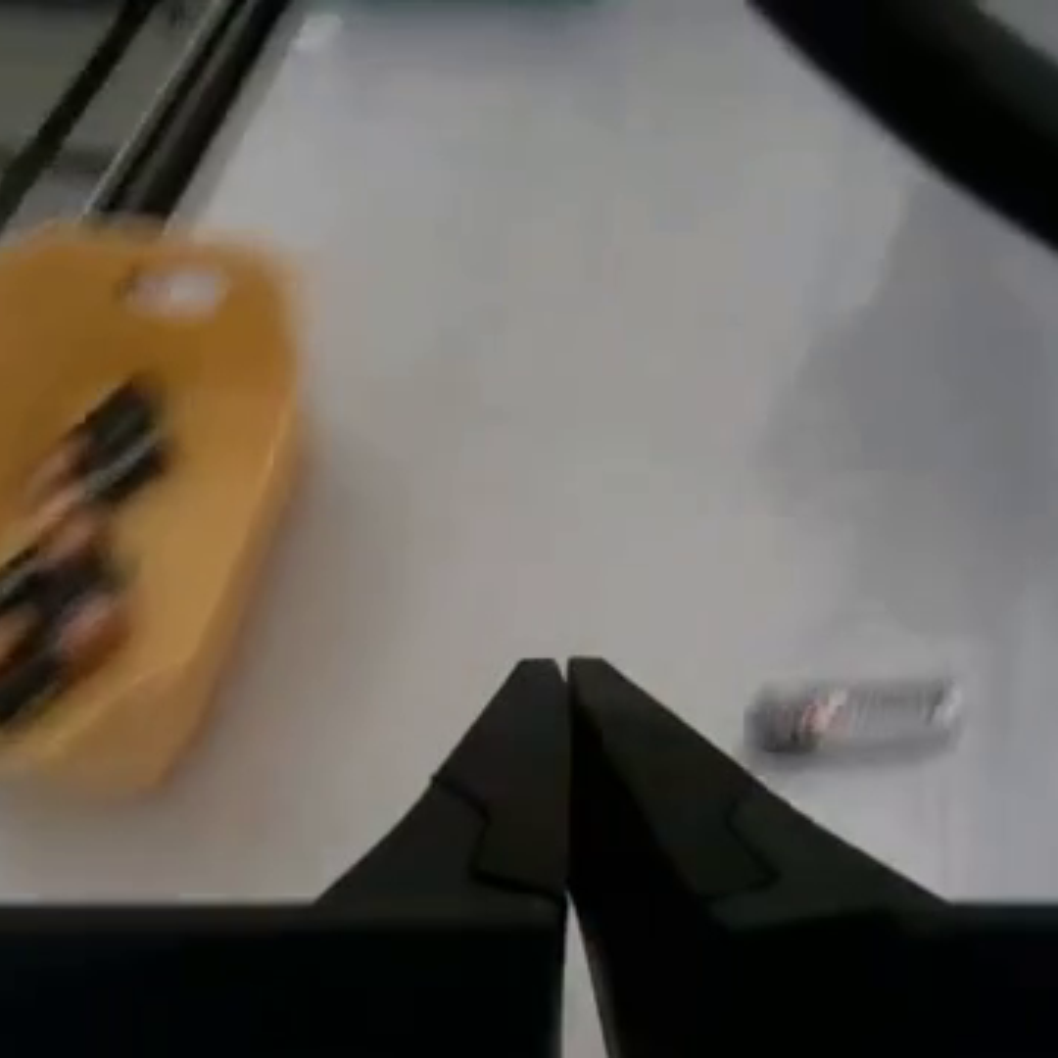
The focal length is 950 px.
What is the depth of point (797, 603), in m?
0.257
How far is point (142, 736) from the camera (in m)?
0.225
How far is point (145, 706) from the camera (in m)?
0.218
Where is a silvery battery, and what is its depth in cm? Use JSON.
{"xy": [809, 718], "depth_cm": 23.3}
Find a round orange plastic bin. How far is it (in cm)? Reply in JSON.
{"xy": [92, 307], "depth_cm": 28.8}
